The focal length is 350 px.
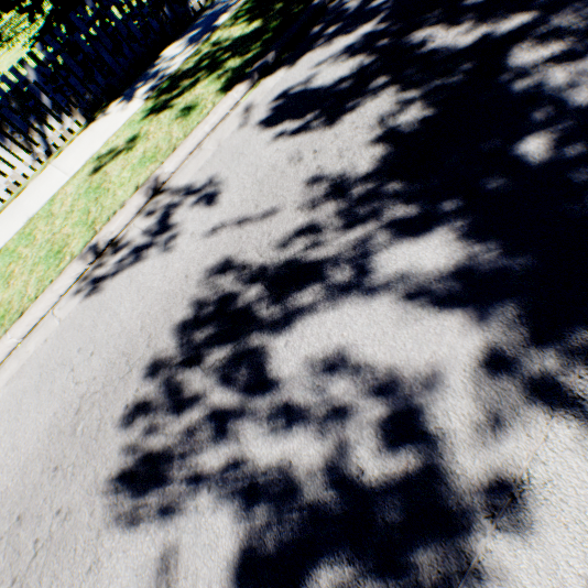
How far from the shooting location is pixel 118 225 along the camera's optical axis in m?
4.21

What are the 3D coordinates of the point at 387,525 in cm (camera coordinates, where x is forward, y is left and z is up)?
(184, -47, -117)

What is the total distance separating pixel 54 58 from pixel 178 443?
6.79 metres

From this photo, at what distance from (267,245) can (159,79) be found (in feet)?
15.6

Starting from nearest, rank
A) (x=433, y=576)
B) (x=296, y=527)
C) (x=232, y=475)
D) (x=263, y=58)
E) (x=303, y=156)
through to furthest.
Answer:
(x=433, y=576) < (x=296, y=527) < (x=232, y=475) < (x=303, y=156) < (x=263, y=58)

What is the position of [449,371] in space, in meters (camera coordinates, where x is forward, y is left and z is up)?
(2.05, -0.89, -0.44)

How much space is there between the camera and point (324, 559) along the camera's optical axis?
1889mm

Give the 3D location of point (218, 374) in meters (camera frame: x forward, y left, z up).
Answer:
(2.70, 0.57, -0.61)

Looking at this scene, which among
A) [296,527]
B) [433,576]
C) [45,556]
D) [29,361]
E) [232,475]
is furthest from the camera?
[29,361]

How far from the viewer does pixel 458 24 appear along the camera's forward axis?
348cm

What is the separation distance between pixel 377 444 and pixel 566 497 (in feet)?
2.80

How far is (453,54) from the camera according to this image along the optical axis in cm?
330

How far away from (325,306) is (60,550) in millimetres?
2546

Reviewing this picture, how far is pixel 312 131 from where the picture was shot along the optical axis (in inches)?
144

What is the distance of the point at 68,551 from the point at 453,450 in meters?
2.67

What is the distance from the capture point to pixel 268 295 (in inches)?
113

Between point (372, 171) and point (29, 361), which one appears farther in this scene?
point (29, 361)

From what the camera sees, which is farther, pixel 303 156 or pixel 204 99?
pixel 204 99

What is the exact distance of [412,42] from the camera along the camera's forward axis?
3.66 m

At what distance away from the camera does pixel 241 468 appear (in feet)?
7.52

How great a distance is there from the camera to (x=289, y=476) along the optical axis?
2151 millimetres

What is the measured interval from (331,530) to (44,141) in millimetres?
7460

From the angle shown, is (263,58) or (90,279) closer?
(90,279)
